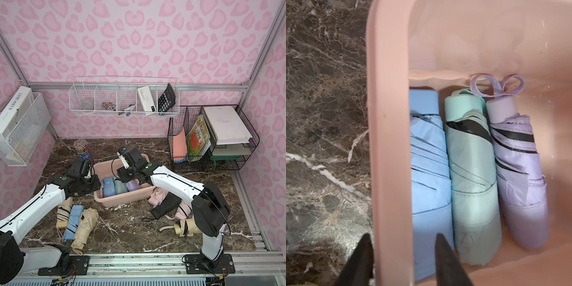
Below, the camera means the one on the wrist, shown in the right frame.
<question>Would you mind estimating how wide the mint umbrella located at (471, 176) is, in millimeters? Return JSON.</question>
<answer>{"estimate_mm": 46}</answer>
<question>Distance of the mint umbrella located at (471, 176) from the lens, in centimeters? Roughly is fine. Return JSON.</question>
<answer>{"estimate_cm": 18}</answer>
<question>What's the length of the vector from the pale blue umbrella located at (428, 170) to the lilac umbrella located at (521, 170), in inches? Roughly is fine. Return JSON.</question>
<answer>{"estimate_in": 4}</answer>
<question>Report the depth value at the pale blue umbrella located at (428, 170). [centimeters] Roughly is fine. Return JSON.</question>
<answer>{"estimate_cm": 18}</answer>
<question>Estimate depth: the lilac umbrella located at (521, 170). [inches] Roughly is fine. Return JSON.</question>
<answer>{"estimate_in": 8}</answer>
